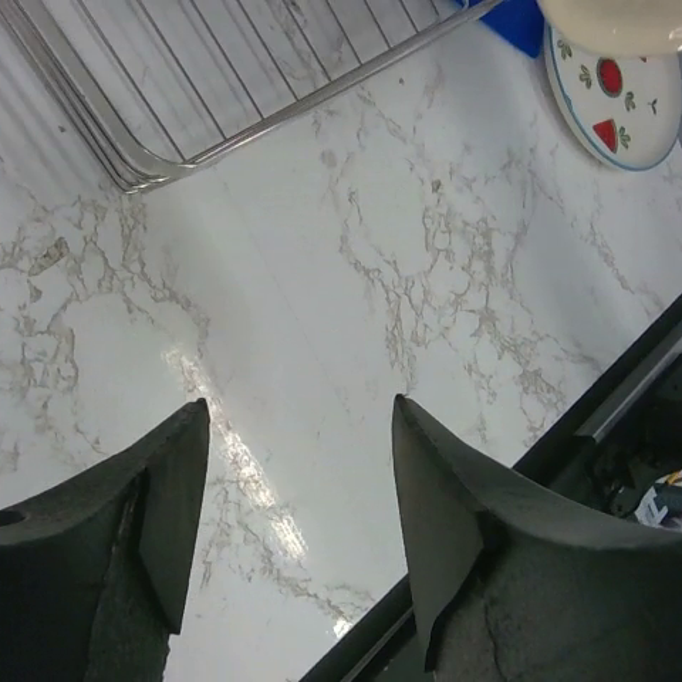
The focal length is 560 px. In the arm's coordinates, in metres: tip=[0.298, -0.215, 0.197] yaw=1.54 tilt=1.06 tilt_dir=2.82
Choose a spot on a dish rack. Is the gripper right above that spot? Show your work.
Dish rack: at (165, 84)
Where the gripper would land: (152, 408)
Error right in the picture: about 0.000 m
Error up in the picture: about 0.192 m
Picture right, in the arm's axes = (cos(yaw), sin(yaw)) = (cos(1.54), sin(1.54)) = (0.031, 1.000)
Picture up, in the arm's axes = (-sin(yaw), cos(yaw)) = (-1.000, 0.031)
Move = error right * picture right + error up * picture up = 0.000 * (0.031, 1.000) + 0.192 * (-1.000, 0.031) = (-0.192, 0.006) m
Target = tip + move = (0.298, -0.215) + (-0.192, 0.006) = (0.106, -0.209) m
Length of the move = sqrt((-0.192)^2 + 0.006^2) = 0.192 m
Lined up (within 0.02 m)? 0.192 >= 0.02, so no
